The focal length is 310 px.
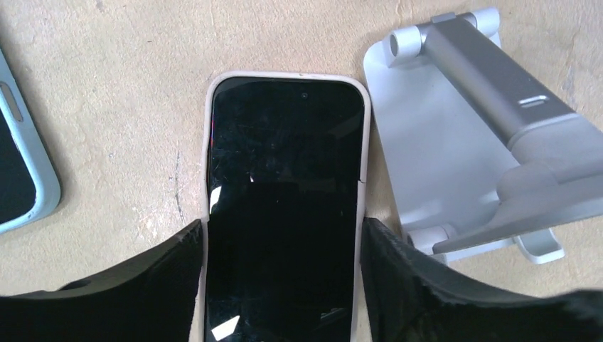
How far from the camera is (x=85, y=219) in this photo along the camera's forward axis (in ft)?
0.486

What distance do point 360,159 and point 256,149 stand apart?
0.047 m

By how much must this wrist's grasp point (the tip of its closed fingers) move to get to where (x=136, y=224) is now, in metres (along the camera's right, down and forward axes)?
(-0.076, 0.000, 0.001)

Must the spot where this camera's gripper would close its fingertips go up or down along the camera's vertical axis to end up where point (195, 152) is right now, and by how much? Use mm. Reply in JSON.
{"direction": "up", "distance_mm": 35}

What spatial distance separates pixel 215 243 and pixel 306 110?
73 mm

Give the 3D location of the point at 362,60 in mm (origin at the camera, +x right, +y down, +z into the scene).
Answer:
(27, -55, 148)

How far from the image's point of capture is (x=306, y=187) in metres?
0.138

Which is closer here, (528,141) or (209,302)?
(528,141)

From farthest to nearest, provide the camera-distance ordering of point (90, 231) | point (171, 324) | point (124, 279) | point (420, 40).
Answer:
point (90, 231)
point (420, 40)
point (171, 324)
point (124, 279)

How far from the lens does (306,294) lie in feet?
0.461

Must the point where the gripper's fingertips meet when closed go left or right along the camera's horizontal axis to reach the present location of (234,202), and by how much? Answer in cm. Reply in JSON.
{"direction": "left", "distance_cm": 2.5}

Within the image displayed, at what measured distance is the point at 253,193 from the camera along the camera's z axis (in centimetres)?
13.8

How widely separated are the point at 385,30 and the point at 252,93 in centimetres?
7.1

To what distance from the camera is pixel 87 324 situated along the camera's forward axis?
0.060m

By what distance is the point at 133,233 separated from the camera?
0.149m

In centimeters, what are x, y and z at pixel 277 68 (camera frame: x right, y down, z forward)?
(-1.4, -5.0, 14.6)

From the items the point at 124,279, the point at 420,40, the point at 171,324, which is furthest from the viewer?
the point at 420,40

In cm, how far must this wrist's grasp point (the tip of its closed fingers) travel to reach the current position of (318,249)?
1.8

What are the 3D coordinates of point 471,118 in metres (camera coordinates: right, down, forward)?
(0.082, -0.027, 0.150)

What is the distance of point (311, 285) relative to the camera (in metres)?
0.140

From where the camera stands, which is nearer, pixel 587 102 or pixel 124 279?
pixel 124 279

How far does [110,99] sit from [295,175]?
0.096 metres

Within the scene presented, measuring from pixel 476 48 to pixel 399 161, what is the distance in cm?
5.8

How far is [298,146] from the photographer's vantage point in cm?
13.7

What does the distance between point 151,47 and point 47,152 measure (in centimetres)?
7.1

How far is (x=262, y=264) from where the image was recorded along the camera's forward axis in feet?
0.457

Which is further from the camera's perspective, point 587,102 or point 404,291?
point 587,102
